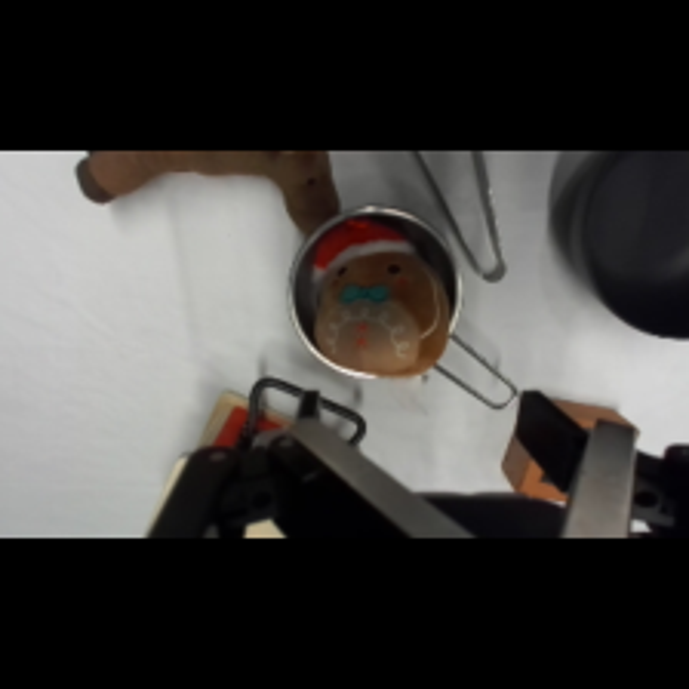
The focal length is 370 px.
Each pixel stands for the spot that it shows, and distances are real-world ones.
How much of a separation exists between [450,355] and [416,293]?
11.9cm

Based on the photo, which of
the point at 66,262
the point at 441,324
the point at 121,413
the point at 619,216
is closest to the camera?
the point at 441,324

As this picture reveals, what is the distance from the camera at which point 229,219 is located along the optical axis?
0.32m

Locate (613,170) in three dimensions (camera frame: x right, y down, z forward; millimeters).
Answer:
(210, -140, 292)

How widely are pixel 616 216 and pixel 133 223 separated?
401mm

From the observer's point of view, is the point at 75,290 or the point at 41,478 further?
the point at 41,478

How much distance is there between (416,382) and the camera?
1.184 ft

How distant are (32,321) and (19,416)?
111 mm

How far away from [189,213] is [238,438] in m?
0.20

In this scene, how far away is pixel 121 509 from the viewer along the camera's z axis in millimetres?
424

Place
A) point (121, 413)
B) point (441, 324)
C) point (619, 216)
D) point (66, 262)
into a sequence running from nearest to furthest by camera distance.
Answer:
point (441, 324)
point (619, 216)
point (66, 262)
point (121, 413)

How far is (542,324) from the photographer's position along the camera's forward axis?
34.0cm

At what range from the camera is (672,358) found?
34.8cm

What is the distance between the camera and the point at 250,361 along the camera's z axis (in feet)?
1.18

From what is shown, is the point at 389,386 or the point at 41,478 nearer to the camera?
the point at 389,386

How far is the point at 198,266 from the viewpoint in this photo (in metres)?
0.33

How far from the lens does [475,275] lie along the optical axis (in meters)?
0.33

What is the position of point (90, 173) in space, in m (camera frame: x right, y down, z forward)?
(-0.182, -0.126, 0.266)

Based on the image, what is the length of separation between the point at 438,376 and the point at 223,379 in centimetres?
21.0

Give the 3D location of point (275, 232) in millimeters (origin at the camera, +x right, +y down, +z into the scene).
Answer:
(-60, -100, 317)

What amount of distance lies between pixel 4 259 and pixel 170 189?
16.8cm

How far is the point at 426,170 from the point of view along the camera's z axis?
0.966ft
